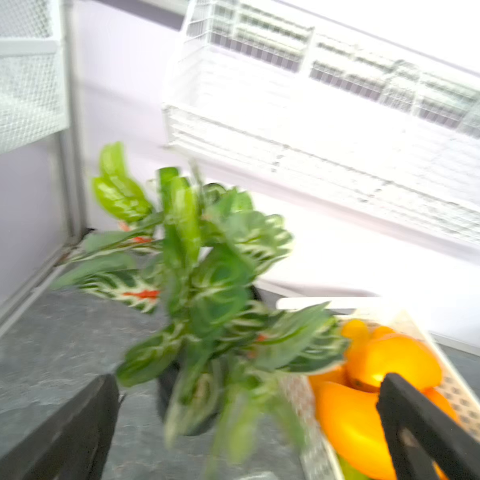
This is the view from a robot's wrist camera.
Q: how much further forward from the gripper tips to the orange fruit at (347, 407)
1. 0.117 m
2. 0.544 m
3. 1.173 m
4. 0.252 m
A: 1
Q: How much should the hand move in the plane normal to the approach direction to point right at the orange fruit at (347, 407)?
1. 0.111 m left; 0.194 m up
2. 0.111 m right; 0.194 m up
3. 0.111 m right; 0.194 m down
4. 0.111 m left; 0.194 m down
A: 3
